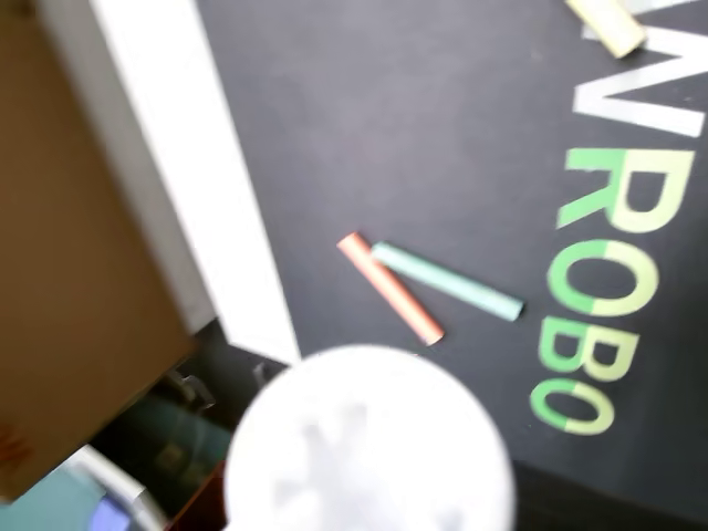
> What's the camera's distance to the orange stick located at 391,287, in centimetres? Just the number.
21.3
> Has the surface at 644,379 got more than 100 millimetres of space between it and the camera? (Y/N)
Y
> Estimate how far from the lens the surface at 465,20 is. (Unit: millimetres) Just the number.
139
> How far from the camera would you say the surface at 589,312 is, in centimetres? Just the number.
17.6
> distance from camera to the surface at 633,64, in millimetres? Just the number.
123
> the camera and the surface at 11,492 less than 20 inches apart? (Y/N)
Y
